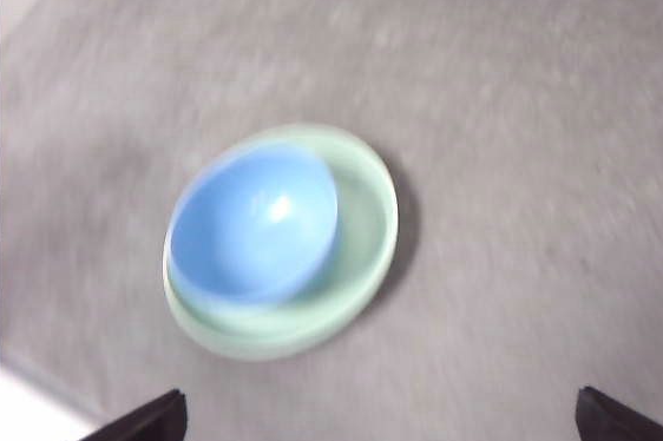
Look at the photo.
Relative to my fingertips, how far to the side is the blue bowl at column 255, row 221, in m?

It's 0.105 m left.

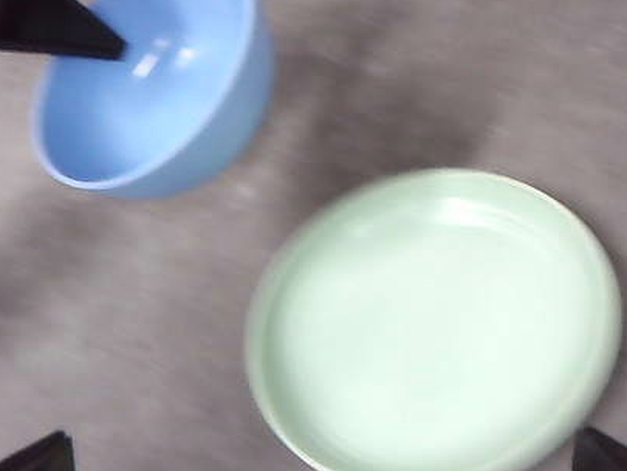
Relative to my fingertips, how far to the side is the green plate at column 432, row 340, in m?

It's 0.062 m right.

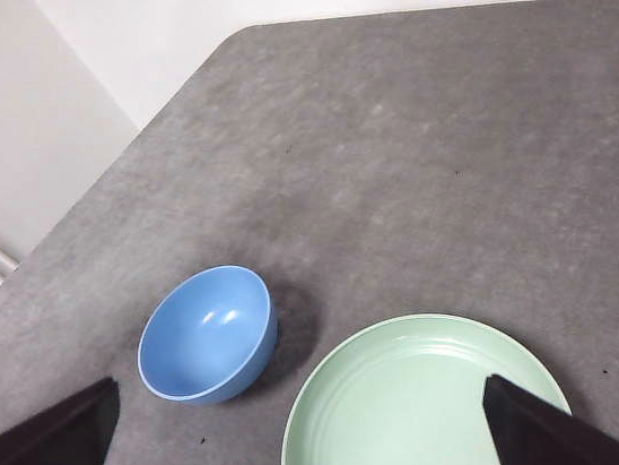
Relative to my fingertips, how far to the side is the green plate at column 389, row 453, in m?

It's 0.063 m right.

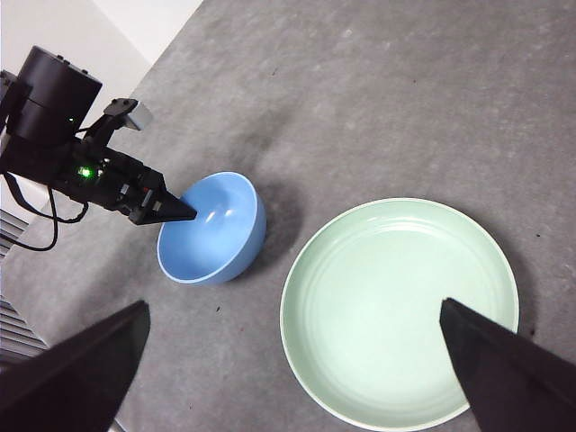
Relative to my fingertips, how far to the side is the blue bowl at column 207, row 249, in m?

It's 0.104 m left.

